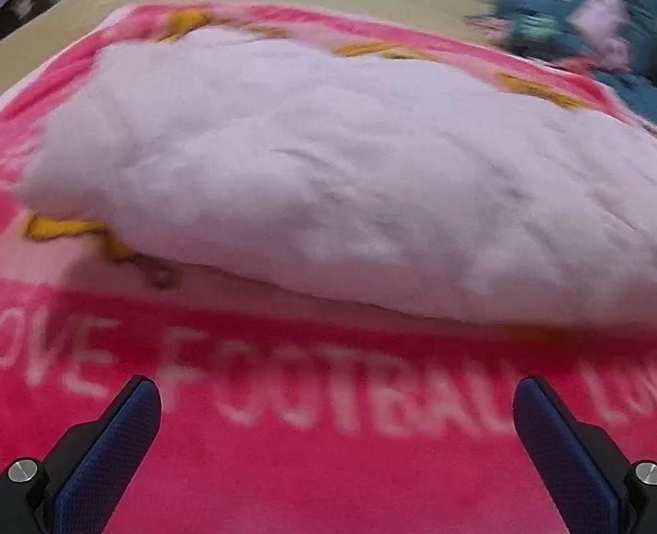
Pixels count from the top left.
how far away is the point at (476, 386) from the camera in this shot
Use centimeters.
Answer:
23.7 cm
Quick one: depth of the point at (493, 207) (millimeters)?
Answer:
209 mm
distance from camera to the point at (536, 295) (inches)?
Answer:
8.5 in
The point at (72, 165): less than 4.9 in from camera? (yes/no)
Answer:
no
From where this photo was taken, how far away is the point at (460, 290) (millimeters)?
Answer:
210 mm
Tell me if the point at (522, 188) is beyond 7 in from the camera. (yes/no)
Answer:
yes
